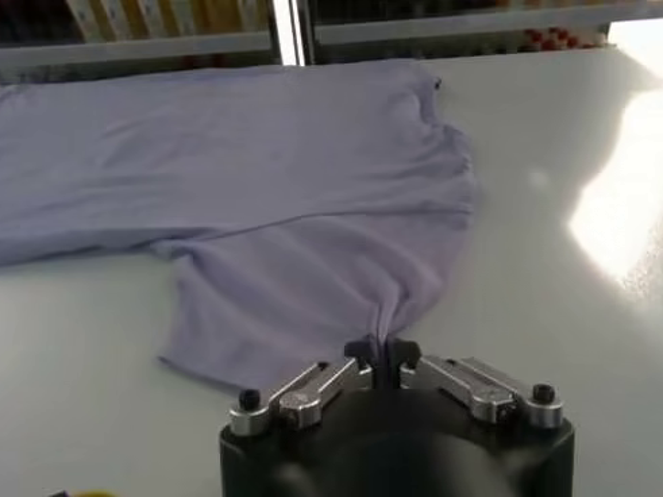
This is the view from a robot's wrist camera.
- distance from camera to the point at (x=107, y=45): 106.6 cm.
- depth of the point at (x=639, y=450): 17.9 cm.
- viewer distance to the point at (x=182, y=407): 22.2 cm.
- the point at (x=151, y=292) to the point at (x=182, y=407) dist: 9.1 cm.
